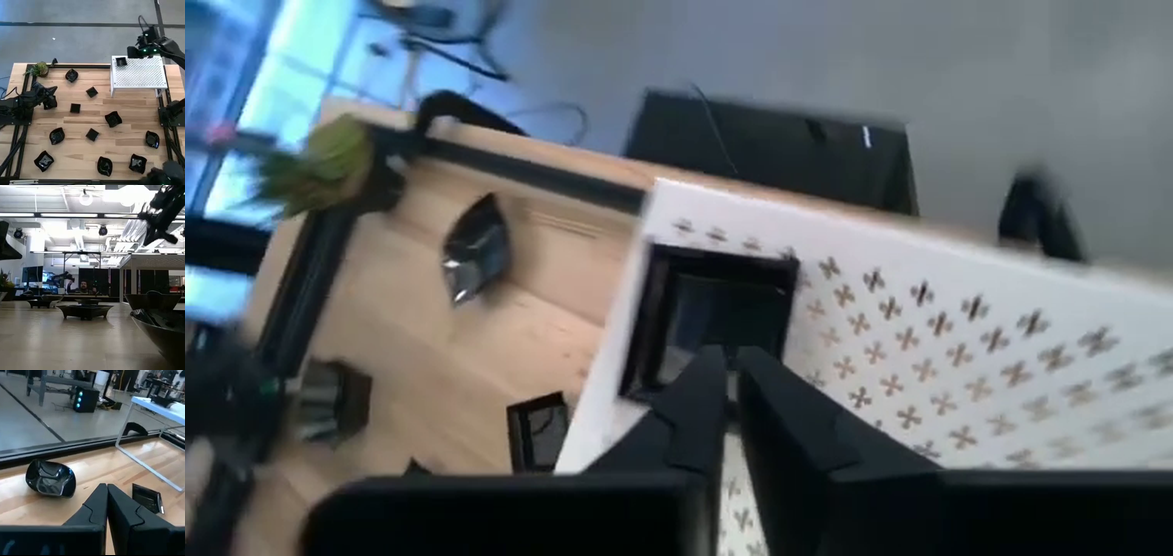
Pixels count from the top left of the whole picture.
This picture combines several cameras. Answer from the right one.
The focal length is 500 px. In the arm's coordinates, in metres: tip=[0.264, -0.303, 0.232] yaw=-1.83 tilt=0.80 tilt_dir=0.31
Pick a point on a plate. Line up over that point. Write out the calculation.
Plate: pixel (710, 315)
Going straight down, the gripper lands at: (892, 406)
Gap right in the image ≈ -0.040 m
Gap up in the image ≈ 0.028 m
Image right, in the arm's axes = (cos(yaw), sin(yaw)) = (cos(-1.83), sin(-1.83)) = (-0.256, -0.967)
Image up, in the arm's axes = (-sin(yaw), cos(yaw)) = (0.967, -0.256)
Move = gap right × image right + gap up × image up = -0.040 × (-0.256, -0.967) + 0.028 × (0.967, -0.256) = (0.037, 0.032) m
New position = tip + move = (0.264, -0.303) + (0.037, 0.032) = (0.301, -0.271) m
Length of the move = √(0.037² + 0.032²) = 0.049 m
Lined up to begin with (within 0.02 m)? 0.049 ≥ 0.02, so no
